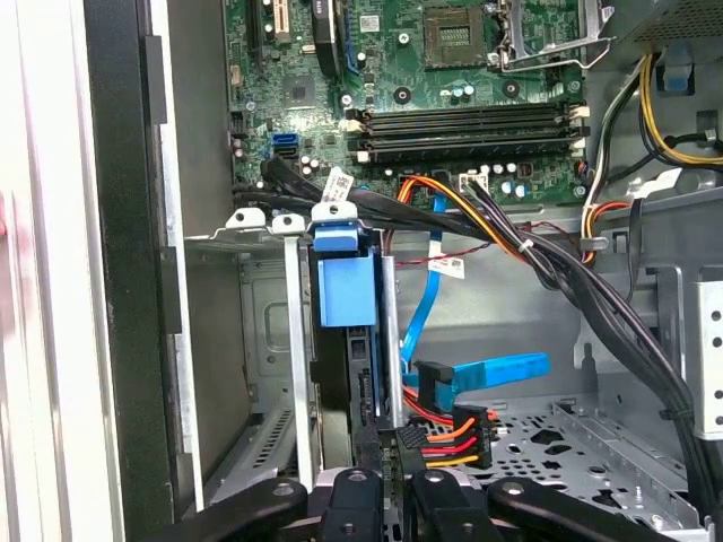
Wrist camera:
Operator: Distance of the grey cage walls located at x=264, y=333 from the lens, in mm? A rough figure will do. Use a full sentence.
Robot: Looking through the camera, the grey cage walls located at x=264, y=333 are about 326 millimetres away.
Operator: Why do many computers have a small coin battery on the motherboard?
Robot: It keeps the clock running and can preserve basic settings when the computer is unplugged.
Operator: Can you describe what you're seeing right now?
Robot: I see the inside of an open desktop computer case, with a green circuit board at the top, bundles of cables, blue plastic parts and my dark gripper at the bottom edge.
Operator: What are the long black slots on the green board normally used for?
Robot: Holding memory modules.
